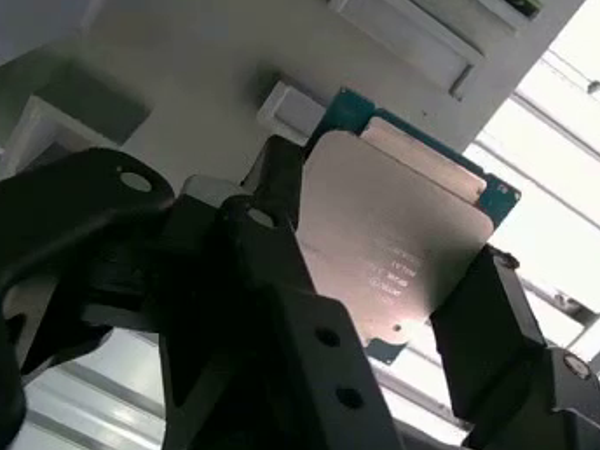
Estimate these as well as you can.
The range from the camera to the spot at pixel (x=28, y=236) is 3.4 inches.
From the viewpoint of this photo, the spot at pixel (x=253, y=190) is 4.9 inches away.
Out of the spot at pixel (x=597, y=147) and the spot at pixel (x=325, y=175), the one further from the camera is the spot at pixel (x=597, y=147).
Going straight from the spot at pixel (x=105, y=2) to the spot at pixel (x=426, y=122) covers 4.9 inches.
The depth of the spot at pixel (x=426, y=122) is 10.3 inches.
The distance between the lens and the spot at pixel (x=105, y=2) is 10.0 inches.
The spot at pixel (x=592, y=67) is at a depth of 10.2 inches.
